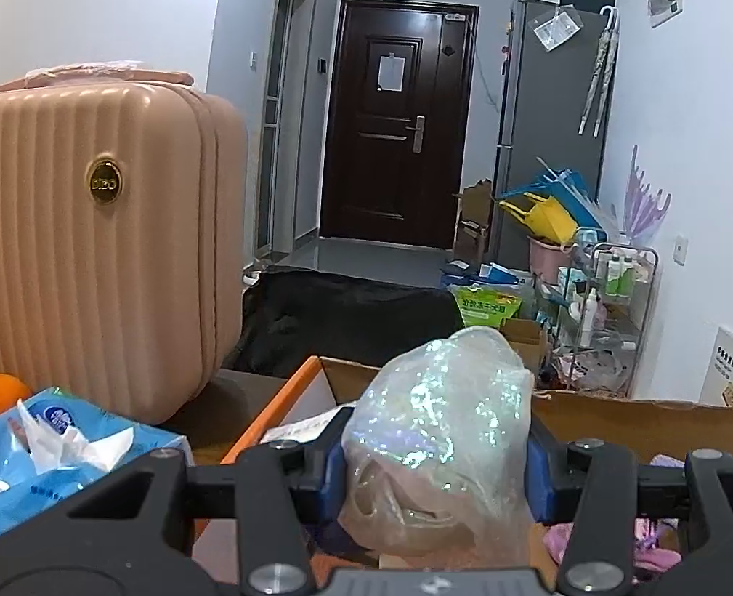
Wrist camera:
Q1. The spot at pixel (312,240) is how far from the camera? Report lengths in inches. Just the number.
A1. 184.1

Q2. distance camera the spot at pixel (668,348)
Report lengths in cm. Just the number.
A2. 154.6

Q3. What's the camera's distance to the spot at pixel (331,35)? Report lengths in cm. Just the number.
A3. 419.1

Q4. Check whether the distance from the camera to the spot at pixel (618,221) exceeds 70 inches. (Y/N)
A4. Y

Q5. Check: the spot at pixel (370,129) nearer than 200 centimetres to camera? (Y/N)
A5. N

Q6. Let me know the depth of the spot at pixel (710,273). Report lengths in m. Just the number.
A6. 1.305

